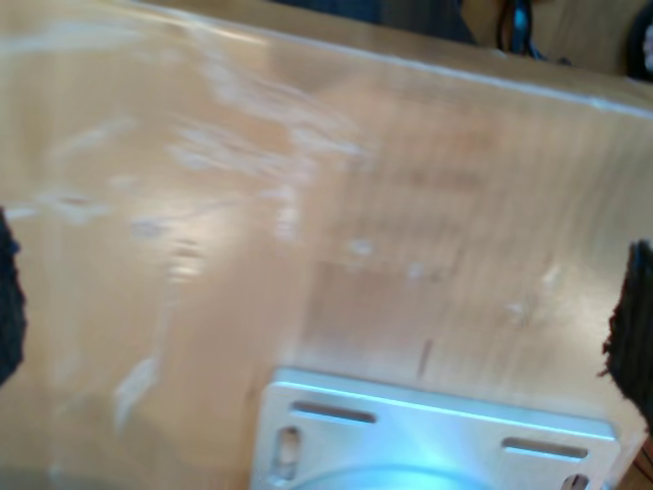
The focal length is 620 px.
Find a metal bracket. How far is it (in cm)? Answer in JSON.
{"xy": [429, 430], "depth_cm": 22.4}
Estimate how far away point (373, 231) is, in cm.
19.8
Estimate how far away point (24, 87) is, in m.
0.183
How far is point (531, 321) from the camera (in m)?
0.209
